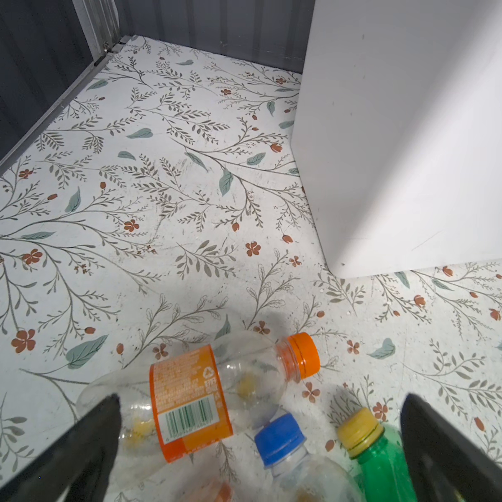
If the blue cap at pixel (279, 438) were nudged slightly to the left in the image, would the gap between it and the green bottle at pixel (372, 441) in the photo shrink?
no

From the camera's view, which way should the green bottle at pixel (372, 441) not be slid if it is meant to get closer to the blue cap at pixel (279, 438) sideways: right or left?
right

